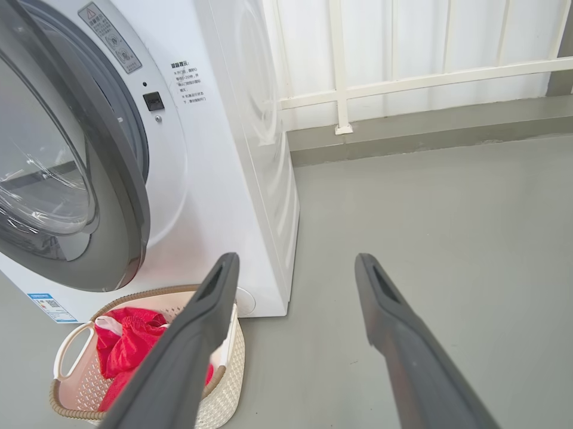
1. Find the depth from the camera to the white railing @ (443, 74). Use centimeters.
110.1 centimeters from the camera.
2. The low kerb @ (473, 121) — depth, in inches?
Looks like 42.8 inches.
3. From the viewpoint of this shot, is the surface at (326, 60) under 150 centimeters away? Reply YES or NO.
YES.
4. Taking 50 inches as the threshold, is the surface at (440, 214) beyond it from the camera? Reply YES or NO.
NO.
